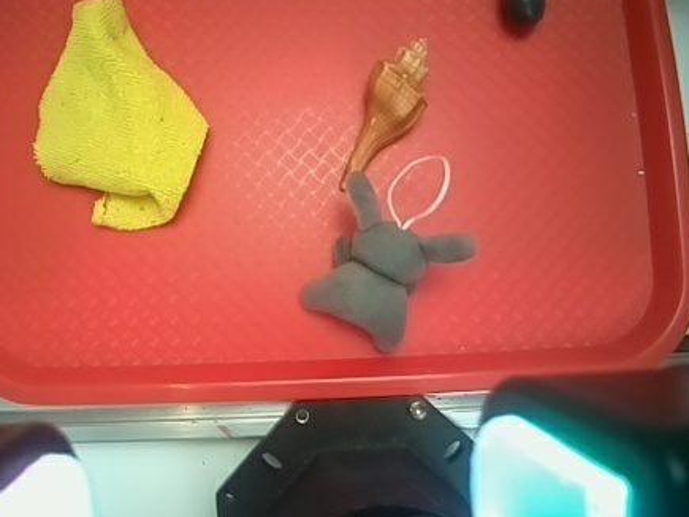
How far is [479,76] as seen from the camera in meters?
0.302

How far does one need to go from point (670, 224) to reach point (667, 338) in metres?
0.063

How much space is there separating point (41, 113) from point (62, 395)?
154mm

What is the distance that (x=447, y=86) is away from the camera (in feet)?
0.983

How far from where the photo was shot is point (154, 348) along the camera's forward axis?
0.907 ft

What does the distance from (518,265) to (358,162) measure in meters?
0.105

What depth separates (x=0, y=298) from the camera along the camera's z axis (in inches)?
10.66

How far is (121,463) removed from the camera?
0.273 m

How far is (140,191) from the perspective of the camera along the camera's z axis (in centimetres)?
26.1

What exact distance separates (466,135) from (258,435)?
0.201m

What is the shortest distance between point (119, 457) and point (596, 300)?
0.279 m

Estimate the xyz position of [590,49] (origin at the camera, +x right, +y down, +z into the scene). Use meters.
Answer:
(0.143, -0.121, 0.309)

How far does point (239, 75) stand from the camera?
0.290m

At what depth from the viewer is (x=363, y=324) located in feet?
0.868

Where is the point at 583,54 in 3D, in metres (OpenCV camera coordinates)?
(0.138, -0.117, 0.309)

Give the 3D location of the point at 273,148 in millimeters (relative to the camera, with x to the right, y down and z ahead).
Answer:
(-39, -61, 288)

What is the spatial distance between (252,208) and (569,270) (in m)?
0.179

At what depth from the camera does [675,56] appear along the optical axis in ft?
1.010
